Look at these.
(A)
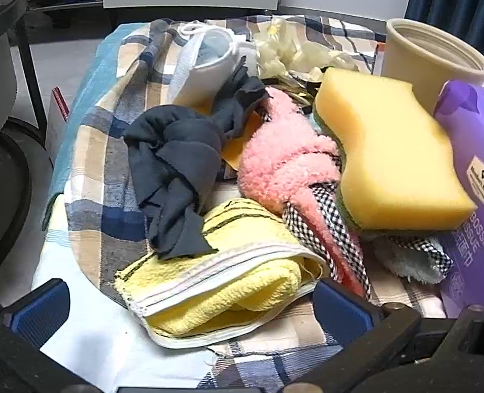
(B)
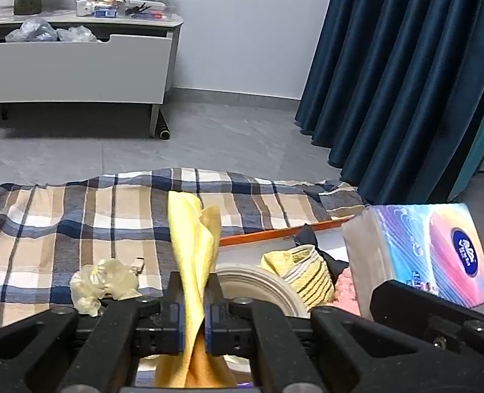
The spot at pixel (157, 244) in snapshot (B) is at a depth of 42 centimetres.
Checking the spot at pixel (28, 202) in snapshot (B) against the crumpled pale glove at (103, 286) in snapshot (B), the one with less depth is the crumpled pale glove at (103, 286) in snapshot (B).
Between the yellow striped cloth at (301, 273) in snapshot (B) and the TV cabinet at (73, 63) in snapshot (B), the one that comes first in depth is the yellow striped cloth.
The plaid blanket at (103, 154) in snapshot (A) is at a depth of 26 centimetres.
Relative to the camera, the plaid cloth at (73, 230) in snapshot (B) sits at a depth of 40 centimetres.
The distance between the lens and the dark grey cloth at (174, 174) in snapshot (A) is 21 centimetres.
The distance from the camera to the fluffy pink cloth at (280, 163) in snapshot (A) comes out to 22 centimetres.
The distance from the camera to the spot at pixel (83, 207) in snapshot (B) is 42 centimetres.
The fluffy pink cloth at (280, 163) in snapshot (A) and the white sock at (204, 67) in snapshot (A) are 8 centimetres apart.
